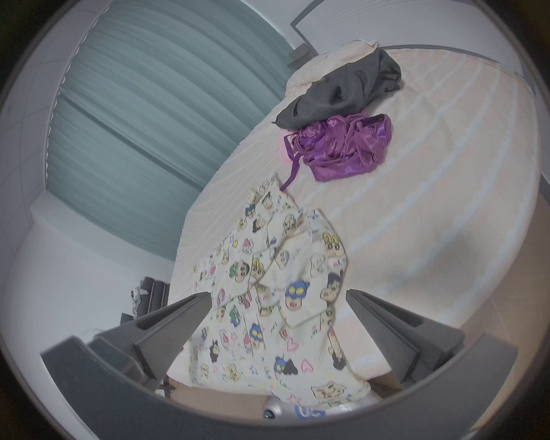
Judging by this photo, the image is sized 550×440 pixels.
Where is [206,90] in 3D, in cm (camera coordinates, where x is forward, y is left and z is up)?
(100.6, 61.1, 117.9)

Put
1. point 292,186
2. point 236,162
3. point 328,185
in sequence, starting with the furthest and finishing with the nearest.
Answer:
point 236,162
point 292,186
point 328,185

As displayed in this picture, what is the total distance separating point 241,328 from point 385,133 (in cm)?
49.5

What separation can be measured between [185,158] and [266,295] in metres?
1.635

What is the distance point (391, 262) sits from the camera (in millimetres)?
166

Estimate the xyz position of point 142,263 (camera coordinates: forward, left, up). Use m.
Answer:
(1.852, 2.126, -0.688)

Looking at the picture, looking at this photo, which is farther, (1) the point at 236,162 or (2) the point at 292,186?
(1) the point at 236,162

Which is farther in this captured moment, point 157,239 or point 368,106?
point 157,239

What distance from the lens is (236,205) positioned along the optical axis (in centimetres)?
60.0

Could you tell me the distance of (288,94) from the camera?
951 millimetres

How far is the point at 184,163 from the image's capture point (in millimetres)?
1387

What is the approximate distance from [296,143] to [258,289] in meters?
0.390

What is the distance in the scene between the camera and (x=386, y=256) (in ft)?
0.572

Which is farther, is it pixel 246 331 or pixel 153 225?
pixel 153 225

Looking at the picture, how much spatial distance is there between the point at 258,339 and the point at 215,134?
160.4 centimetres

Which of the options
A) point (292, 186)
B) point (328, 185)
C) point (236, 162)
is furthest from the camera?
point (236, 162)

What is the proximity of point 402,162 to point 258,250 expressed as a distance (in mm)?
357

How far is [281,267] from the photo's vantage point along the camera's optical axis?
0.300m

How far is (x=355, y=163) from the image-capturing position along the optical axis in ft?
0.852

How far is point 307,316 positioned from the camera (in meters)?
0.194

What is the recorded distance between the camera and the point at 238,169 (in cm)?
81.9

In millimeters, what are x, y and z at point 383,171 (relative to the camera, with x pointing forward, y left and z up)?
(225, -200, 90)

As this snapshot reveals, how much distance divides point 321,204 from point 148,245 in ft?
8.866
